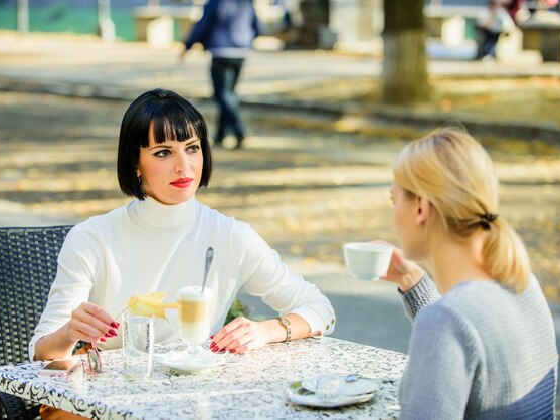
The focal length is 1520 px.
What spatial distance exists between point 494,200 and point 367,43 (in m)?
39.7

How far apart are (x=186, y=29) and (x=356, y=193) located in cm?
3379

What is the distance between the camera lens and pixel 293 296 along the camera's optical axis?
490 cm

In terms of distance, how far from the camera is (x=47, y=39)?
49119 mm

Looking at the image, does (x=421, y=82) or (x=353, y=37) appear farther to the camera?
(x=353, y=37)

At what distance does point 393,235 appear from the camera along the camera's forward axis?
483 inches

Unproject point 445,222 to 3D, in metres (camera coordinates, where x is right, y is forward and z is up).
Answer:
(0.37, 3.44, -0.03)

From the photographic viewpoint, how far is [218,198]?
14383 millimetres

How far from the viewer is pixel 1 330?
17.4 feet

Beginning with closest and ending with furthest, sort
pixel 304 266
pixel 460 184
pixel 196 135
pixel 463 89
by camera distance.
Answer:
pixel 460 184
pixel 196 135
pixel 304 266
pixel 463 89

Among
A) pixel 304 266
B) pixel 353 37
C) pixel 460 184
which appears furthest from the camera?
pixel 353 37

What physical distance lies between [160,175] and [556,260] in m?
6.91

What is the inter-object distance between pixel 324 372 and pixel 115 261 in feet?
2.94

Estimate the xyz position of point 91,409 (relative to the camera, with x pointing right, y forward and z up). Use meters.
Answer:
(-0.46, 3.73, -0.49)

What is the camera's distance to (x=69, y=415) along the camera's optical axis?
415 cm

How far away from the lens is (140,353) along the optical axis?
13.2ft

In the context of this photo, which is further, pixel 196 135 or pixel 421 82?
pixel 421 82

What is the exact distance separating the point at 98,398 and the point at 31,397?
0.24m

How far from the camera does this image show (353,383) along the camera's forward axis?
3.84m

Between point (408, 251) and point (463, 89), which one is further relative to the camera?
point (463, 89)

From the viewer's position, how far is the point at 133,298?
3.95 meters

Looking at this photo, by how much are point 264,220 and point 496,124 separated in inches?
327

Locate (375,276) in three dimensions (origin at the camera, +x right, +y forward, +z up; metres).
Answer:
(0.26, 4.20, -0.18)
